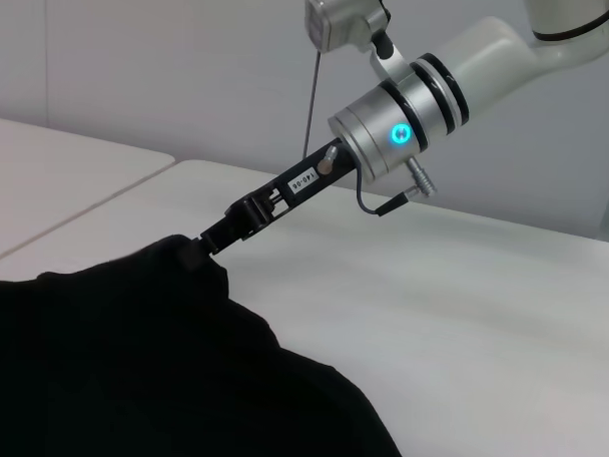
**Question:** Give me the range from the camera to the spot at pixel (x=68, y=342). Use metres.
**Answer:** 0.385 m

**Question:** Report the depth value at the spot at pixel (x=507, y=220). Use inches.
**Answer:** 30.4 in

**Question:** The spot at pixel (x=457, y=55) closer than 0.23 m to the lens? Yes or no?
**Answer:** no

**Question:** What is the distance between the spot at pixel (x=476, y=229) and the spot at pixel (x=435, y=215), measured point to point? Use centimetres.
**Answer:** 5.2 cm

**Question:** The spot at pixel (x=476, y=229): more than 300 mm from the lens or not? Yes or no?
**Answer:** yes

